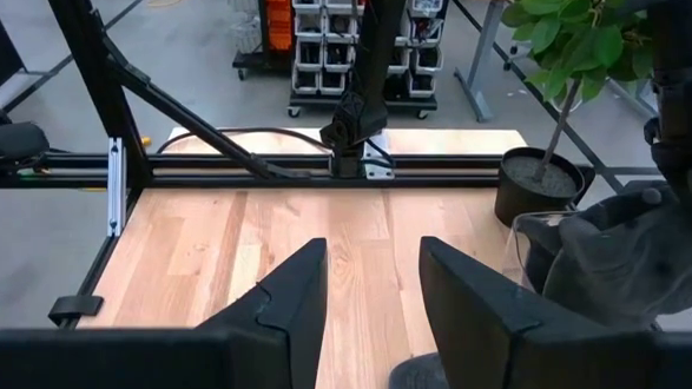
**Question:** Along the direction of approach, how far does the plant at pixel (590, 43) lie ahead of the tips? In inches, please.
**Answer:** I'd say 11.9 inches.

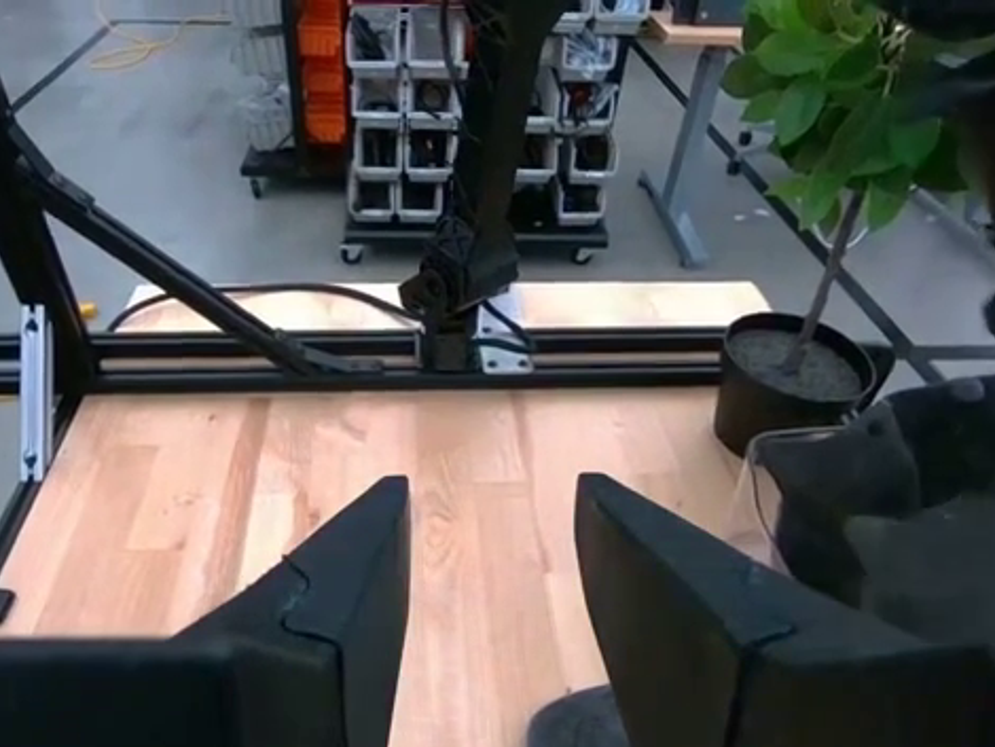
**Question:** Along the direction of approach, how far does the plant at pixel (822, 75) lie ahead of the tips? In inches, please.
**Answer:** I'd say 12.6 inches.

